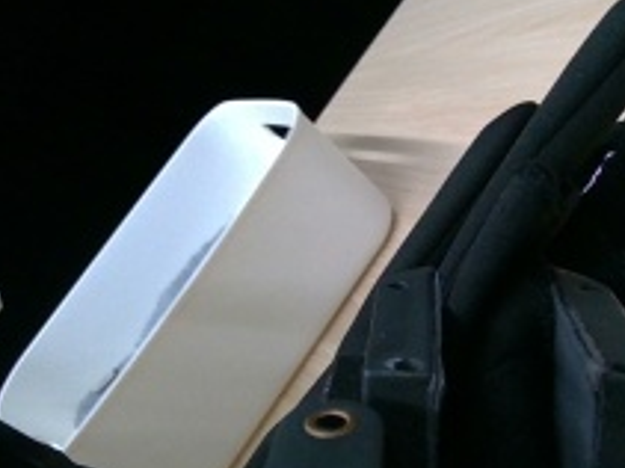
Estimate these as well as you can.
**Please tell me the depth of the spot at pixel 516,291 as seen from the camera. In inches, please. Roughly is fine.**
4 inches.

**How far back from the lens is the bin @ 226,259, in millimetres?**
355 millimetres.

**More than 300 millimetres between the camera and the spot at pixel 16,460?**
No.

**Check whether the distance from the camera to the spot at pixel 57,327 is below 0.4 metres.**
No.

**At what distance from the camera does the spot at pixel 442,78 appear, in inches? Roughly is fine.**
19 inches.

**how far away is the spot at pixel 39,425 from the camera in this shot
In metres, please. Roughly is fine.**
0.51 metres.

